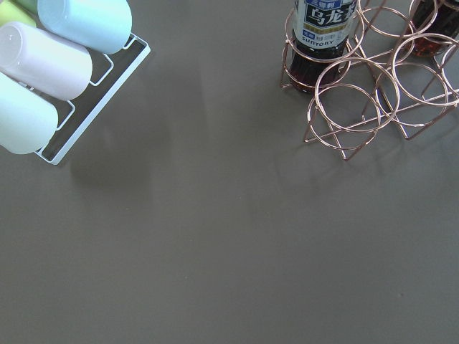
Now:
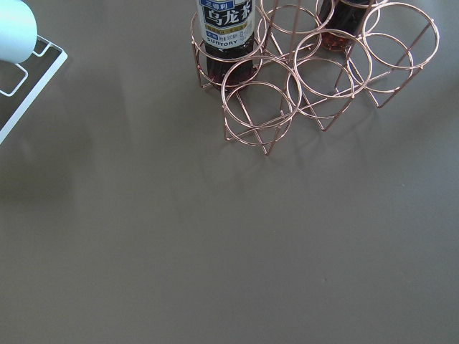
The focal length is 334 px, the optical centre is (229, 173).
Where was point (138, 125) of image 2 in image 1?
[216, 121]
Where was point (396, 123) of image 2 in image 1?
out of view
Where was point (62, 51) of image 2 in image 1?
[146, 45]
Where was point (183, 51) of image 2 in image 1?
[263, 51]
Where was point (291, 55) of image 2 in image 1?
[376, 59]
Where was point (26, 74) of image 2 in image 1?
[112, 65]
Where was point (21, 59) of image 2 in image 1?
[115, 50]
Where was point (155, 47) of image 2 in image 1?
[236, 45]
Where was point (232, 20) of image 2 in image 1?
[335, 20]
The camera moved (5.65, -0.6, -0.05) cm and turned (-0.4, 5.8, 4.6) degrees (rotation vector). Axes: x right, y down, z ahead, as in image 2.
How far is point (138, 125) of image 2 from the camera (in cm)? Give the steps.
Same point in image 1: (216, 121)
Lens distortion: small
Without the rotation = (216, 121) rotated by (0.4, -5.8, -4.6) degrees = (178, 121)
Parallax in x = 178 − 138 = 40 px
Pixels from centre = 178 − 229 = -51 px
Depth = (focal length × move right − pixels from centre × move ahead) / parallax = (334 × 5.65 − (-51) × (-0.05)) / 40 = (1887.1 − 2.55) / 40 = 1884.55 / 40 = 47.1 cm
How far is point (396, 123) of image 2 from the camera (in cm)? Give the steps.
Same point in image 1: out of view, so can't triangulate
Depth by eye ≈ 47.8 cm
